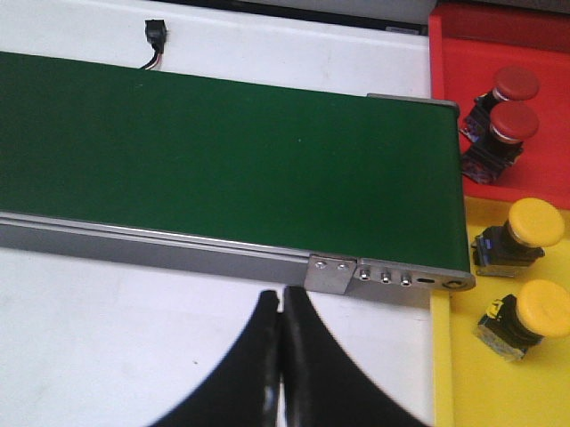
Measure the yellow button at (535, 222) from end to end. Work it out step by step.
True span: about 3.7 cm
Endpoints: (509, 222), (563, 222)
Span in the image = 563 - 509 = 54 px
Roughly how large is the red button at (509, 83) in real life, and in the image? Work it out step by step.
True span: about 3.7 cm
Endpoints: (494, 83), (539, 83)
Span in the image = 539 - 494 = 45 px
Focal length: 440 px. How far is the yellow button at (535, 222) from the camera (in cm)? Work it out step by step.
Distance from the camera = focal length * true span / span in the image = 440 * 3.7 / 54 = 30.1 cm
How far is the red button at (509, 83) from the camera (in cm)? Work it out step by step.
Distance from the camera = focal length * true span / span in the image = 440 * 3.7 / 45 = 36.2 cm
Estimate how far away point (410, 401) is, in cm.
32.2
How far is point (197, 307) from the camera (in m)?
0.352
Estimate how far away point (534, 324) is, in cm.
27.9
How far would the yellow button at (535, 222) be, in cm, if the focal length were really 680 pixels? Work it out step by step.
Distance from the camera = focal length * true span / span in the image = 680 * 3.7 / 54 = 46.6 cm
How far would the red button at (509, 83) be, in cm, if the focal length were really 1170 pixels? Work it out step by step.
Distance from the camera = focal length * true span / span in the image = 1170 * 3.7 / 45 = 96.2 cm
